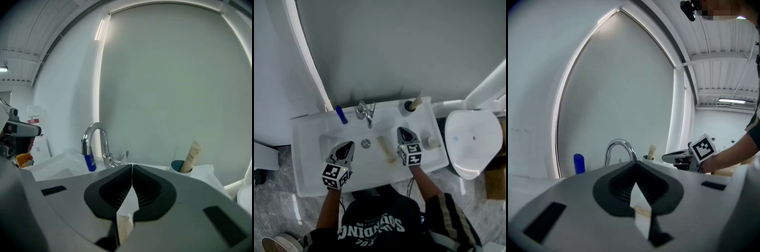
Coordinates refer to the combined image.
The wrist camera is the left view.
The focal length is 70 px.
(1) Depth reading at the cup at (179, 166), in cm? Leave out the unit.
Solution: 20.6
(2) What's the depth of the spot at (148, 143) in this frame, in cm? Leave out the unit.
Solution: 43.9
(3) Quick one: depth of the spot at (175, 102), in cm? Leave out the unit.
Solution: 35.0
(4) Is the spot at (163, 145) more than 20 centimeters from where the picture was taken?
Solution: Yes.
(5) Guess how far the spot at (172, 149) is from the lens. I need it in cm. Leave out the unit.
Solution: 38.4
